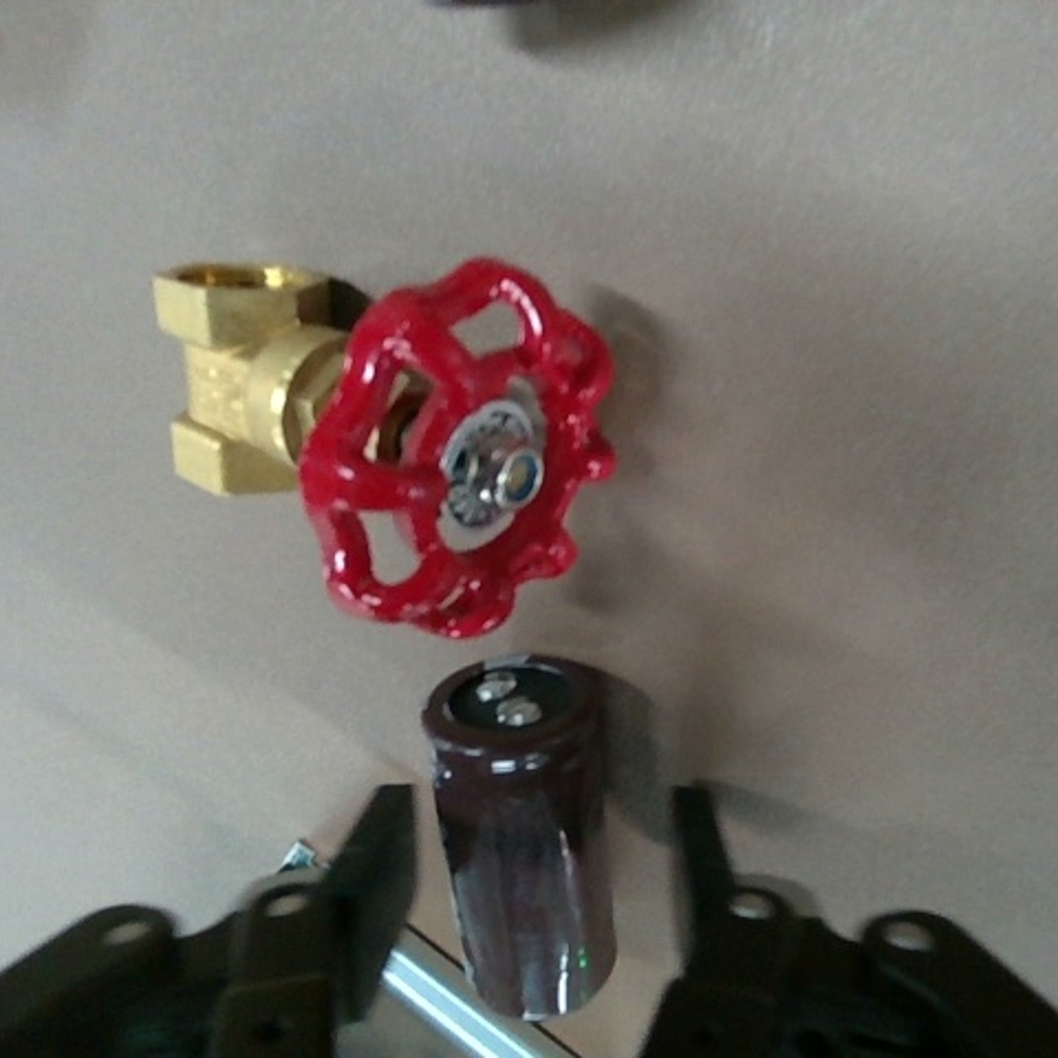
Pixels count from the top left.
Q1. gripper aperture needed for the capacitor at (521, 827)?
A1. 2.9 cm

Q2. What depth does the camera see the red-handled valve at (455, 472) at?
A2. 10.7 cm

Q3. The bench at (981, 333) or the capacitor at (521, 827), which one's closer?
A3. the bench

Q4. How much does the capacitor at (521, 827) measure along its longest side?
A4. 6.5 cm

